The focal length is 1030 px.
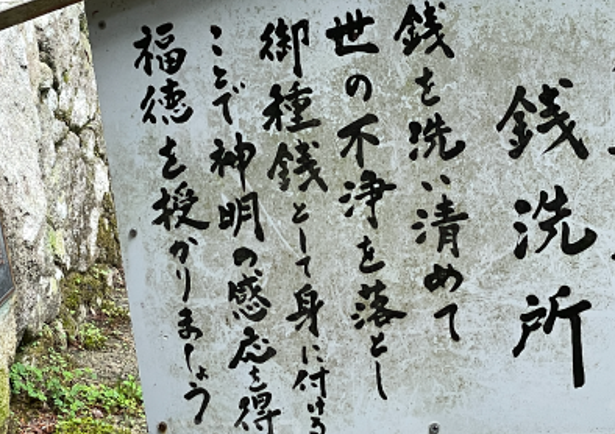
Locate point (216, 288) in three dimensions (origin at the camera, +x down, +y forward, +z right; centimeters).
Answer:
(15, 223, -19)

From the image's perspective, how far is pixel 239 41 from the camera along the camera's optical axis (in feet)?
6.92

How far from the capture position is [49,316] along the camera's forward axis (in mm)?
4648

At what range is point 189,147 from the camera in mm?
2166

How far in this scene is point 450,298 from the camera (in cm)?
218

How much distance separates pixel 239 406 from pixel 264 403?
0.06 meters

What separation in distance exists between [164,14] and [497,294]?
90cm

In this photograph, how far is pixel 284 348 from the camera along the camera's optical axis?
225 cm

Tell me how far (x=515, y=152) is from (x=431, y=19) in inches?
12.6

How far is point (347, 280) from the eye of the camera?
2.18 metres

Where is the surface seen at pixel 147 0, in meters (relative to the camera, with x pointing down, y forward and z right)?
(-0.44, 2.13, -0.33)

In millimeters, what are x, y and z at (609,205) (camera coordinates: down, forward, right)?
(-24, 2089, 626)

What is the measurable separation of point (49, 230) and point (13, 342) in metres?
0.64

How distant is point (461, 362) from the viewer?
220cm

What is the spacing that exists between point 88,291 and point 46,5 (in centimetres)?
308

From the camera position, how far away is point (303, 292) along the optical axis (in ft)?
7.25

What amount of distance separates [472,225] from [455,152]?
160 millimetres

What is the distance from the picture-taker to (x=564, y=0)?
2008 millimetres
